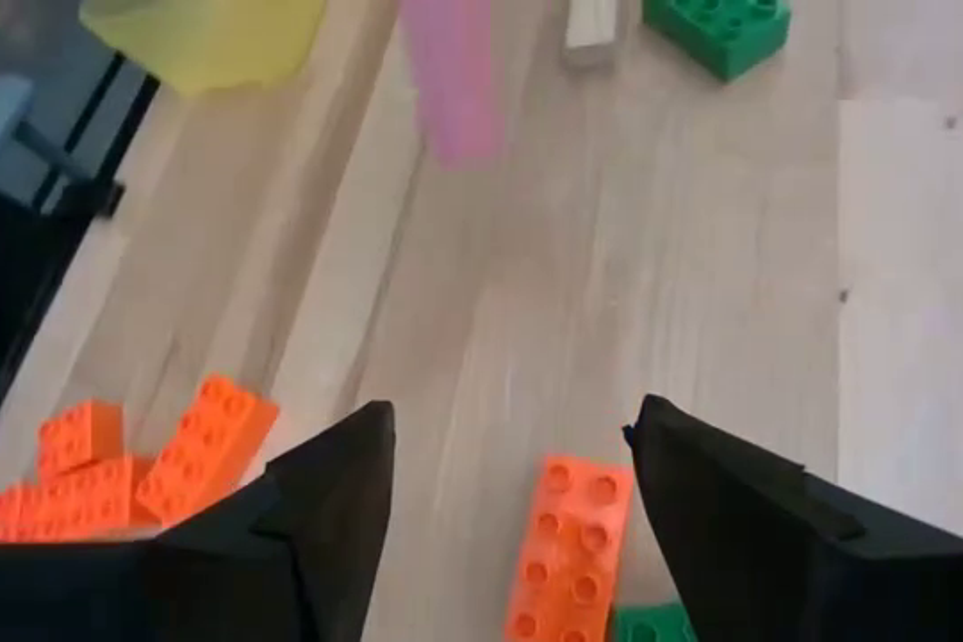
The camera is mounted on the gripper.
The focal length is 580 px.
Question: Does the direction the gripper faces take it within 0.034 m of the orange block? True or false?
Answer: False.

Question: I want to know how far the orange block is from the camera. I need it in m.
Answer: 0.189 m.

